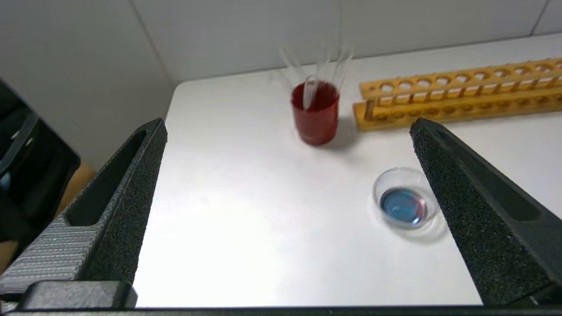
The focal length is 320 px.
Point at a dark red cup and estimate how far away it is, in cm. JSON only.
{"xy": [316, 119], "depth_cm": 51.0}
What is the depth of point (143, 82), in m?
0.789
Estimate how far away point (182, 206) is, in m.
0.532
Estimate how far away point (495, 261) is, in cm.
7.7
